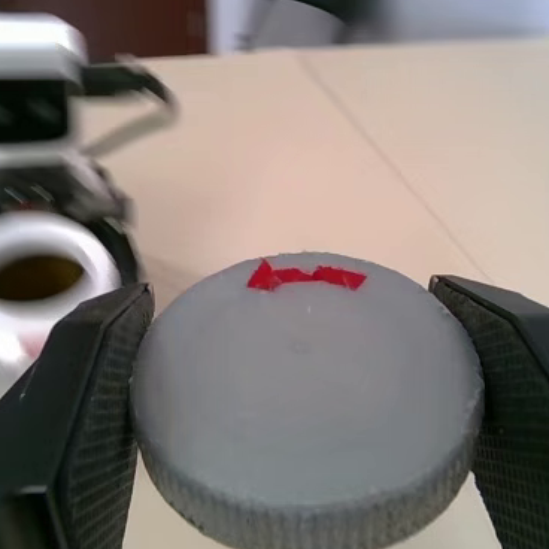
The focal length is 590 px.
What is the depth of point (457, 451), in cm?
7.2
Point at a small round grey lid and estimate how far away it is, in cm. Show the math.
Pixel: (306, 411)
Edge pixels: (133, 406), (481, 406)
Apparent size = 481 − 133 = 348 px
Physical size ≈ 4.6 cm
Distance from the camera = focal length × physical size / apparent size = 590 × 4.6 / 348 = 7.8 cm
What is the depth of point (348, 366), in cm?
8.2
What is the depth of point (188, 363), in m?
0.08
